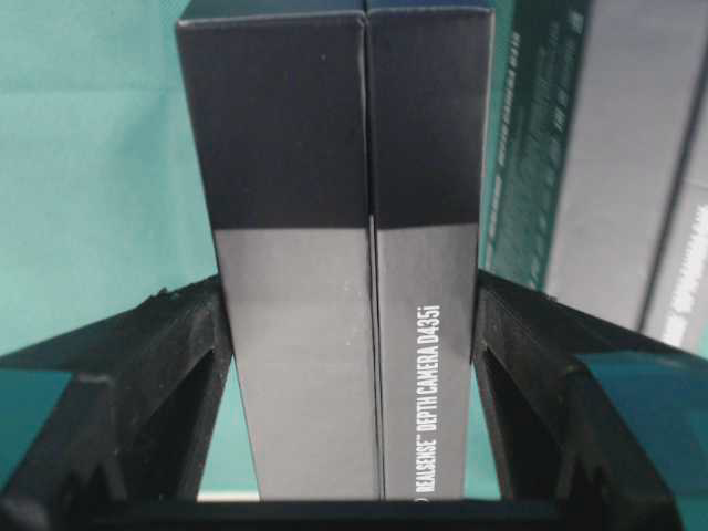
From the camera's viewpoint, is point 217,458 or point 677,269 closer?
point 677,269

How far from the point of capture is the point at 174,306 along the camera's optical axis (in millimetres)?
132

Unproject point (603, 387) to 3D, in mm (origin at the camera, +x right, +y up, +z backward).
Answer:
(36, -18, -98)

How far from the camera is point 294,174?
126 mm

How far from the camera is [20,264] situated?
316mm

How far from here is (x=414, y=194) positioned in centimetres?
12.9

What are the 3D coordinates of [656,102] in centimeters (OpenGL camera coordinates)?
(8.4, 4.3, -18.9)

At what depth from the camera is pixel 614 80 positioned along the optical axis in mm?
186

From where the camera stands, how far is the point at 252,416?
0.518 feet

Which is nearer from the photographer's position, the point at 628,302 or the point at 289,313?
the point at 289,313

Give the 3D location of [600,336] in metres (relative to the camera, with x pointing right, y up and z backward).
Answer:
(0.042, -0.013, -0.116)

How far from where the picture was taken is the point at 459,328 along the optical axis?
0.478ft

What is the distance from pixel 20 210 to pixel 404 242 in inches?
8.85

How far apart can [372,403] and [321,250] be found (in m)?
0.04

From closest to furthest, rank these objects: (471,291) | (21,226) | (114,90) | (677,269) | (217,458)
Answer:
1. (471,291)
2. (677,269)
3. (114,90)
4. (21,226)
5. (217,458)

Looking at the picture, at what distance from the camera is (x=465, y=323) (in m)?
0.14

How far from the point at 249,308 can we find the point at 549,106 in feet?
0.40

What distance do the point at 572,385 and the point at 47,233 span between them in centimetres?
26.5

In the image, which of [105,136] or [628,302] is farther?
[105,136]

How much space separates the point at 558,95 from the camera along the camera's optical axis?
204mm

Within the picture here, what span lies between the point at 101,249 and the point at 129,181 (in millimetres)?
37

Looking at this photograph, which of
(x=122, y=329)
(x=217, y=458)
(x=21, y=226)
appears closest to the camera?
(x=122, y=329)

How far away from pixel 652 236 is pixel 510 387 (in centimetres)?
10.1
